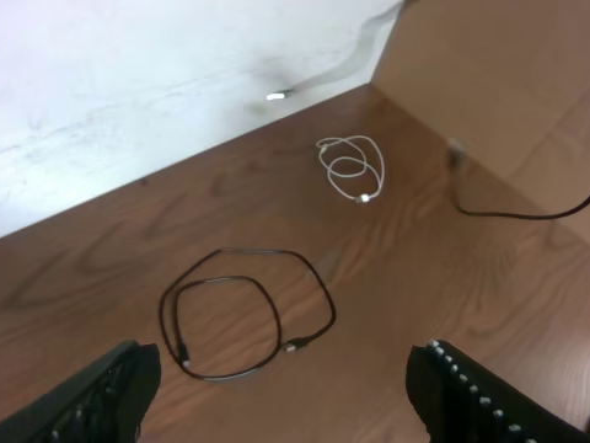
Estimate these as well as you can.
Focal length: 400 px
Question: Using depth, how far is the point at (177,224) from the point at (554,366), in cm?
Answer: about 63.3 cm

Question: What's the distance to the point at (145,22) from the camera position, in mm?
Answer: about 492 mm

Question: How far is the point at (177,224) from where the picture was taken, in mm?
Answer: about 630 mm

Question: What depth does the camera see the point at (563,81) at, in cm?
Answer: about 74.9 cm

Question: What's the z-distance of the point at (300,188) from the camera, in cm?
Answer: about 74.1 cm

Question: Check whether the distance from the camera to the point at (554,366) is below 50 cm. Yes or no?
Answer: no

